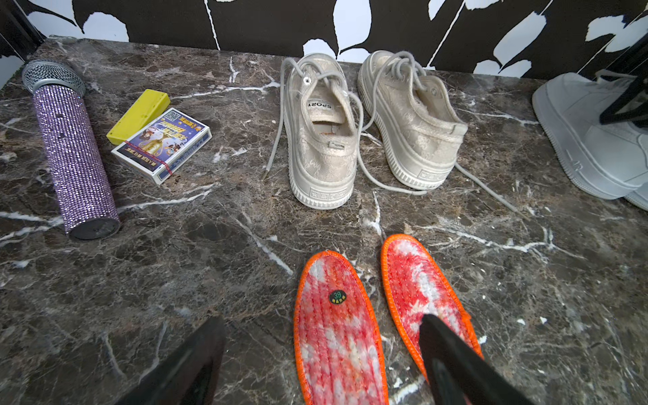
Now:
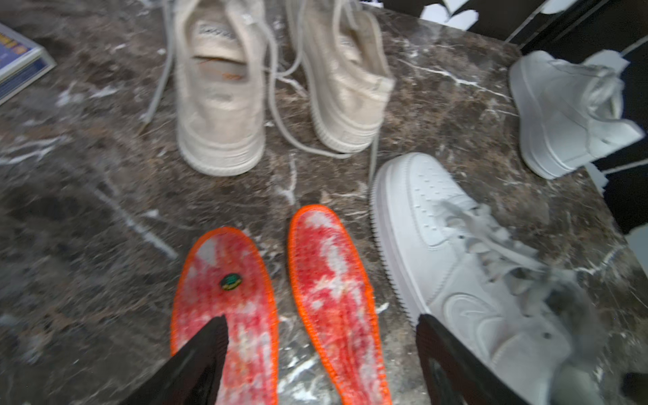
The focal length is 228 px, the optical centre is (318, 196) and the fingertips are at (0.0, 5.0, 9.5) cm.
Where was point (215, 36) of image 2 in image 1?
[319, 107]
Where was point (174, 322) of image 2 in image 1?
[296, 327]
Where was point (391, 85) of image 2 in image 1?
[465, 129]
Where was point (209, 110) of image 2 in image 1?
[327, 157]
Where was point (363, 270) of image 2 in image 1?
[456, 298]
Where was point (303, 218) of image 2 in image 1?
[393, 246]
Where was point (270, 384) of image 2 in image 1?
[382, 396]
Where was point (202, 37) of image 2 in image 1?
[310, 109]
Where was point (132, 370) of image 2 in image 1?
[265, 365]
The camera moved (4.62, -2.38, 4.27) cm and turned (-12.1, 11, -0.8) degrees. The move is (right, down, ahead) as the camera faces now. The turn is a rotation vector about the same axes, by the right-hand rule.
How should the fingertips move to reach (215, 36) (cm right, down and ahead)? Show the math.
Same point in image 1: (319, 107)
Lens distortion: small
Without the rotation = (319, 107) rotated by (12.1, -11, 0.8) degrees = (274, 43)
Disparity in x = 274 − 215 = 59 px
Pixels from centre = 274 − 318 = -44 px
Depth = (focal length × move right − pixels from centre × move ahead) ÷ disparity = (228 × 4.62 − (-44) × 4.27) ÷ 59 = (1053.36 − (-187.88)) ÷ 59 = 1241.24 ÷ 59 = 21.0 cm
Right of the camera ≈ -9.4 cm
Down from the camera ≈ -13.8 cm
Offset = (right, down, depth) − fingertips = (-9.4, -13.8, 21.0) − (0.0, 5.0, 9.5) = (-9.4, -18.8, 11.5) cm
Between the fingers? no
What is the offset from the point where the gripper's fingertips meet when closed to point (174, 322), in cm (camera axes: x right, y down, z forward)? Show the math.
Same point in image 1: (296, 327)
Lens distortion: small
Without the rotation = (296, 327) rotated by (12.1, -11, 0.8) degrees = (253, 272)
Disparity in x = 253 − 174 = 79 px
Pixels from centre = 253 − 318 = -65 px
Depth = (focal length × move right − pixels from centre × move ahead) ÷ disparity = (228 × 4.62 − (-65) × 4.27) ÷ 79 = (1053.36 − (-277.55)) ÷ 79 = 1330.91 ÷ 79 = 16.8 cm
Right of the camera ≈ -10.6 cm
Down from the camera ≈ 8.7 cm
Offset = (right, down, depth) − fingertips = (-10.6, 8.7, 16.8) − (0.0, 5.0, 9.5) = (-10.6, 3.7, 7.3) cm
Between the fingers? no
